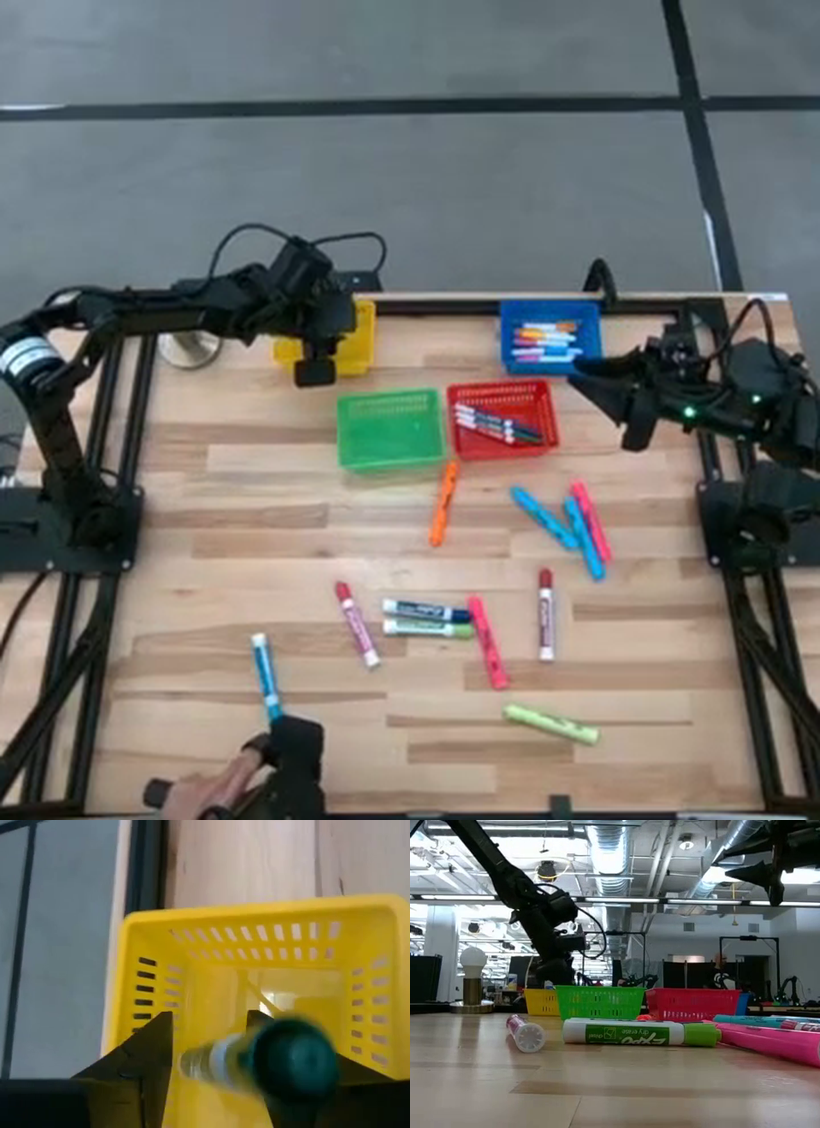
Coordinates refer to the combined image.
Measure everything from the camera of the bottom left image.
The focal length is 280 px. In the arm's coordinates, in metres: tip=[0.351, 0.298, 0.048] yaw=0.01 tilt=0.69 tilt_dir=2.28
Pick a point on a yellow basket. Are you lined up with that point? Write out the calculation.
Yellow basket: at (271, 914)
Going straight down, the gripper lands at: (250, 1023)
Offset right in the picture: about 0.025 m
Offset up in the picture: about 0.042 m
Picture right, in the arm's axes = (cos(yaw), sin(yaw)) = (cos(0.01), sin(0.01)) = (1.000, 0.010)
Picture up, in the arm's axes = (-sin(yaw), cos(yaw)) = (-0.010, 1.000)
Move = offset right * picture right + offset up * picture up = 0.025 * (1.000, 0.010) + 0.042 * (-0.010, 1.000) = (0.025, 0.042) m
Goal = tip + move = (0.351, 0.298) + (0.025, 0.042) = (0.376, 0.340) m
Distance to move = sqrt(0.025^2 + 0.042^2) = 0.049 m
Lined up (within 0.02 m)? 0.049 >= 0.02, so no
